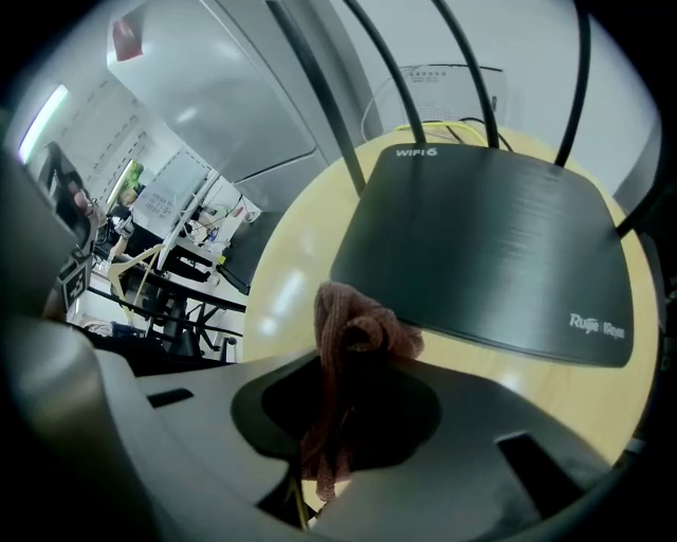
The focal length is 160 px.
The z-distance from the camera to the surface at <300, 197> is 24.7 centimeters.
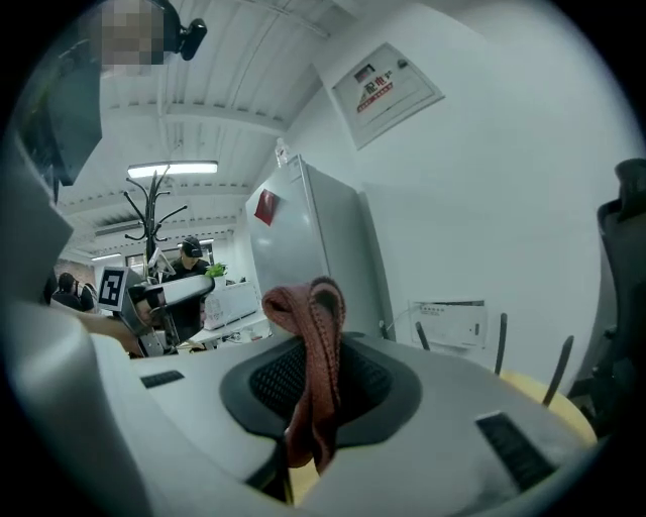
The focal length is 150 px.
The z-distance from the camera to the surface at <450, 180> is 41.1 centimeters.
